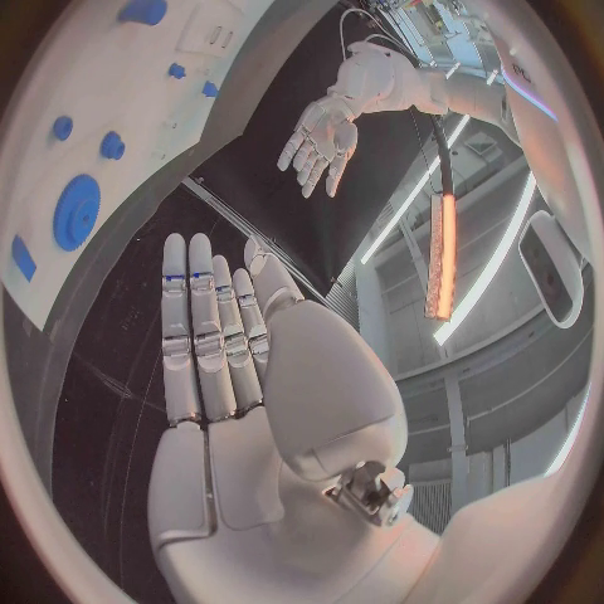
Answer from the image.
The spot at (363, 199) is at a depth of 119.5 centimeters.
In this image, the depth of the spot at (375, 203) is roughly 123.7 centimeters.
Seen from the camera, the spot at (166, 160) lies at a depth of 23.1 centimeters.
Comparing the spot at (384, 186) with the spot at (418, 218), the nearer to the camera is the spot at (384, 186).
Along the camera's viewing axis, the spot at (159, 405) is 63.3 centimeters out.
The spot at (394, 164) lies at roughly 104.3 centimeters from the camera.
